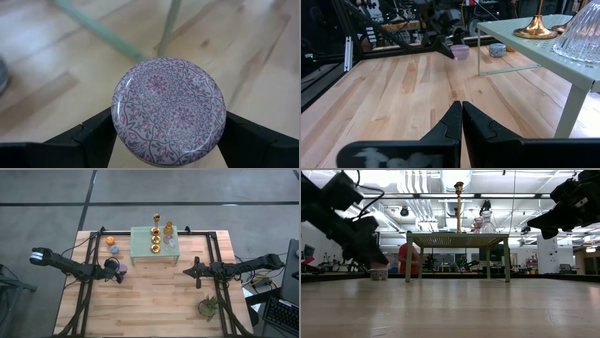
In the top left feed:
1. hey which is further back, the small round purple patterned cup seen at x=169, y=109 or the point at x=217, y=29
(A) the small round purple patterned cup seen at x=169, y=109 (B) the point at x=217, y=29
(B)
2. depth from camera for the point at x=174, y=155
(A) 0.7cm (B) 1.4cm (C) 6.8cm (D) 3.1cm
(C)
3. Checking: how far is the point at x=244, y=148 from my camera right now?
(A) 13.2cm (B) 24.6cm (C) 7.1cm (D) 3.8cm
(C)
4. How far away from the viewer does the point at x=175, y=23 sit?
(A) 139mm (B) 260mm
(B)
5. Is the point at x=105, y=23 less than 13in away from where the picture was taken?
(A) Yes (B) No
(A)
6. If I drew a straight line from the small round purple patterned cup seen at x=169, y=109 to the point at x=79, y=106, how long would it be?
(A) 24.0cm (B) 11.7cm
(B)
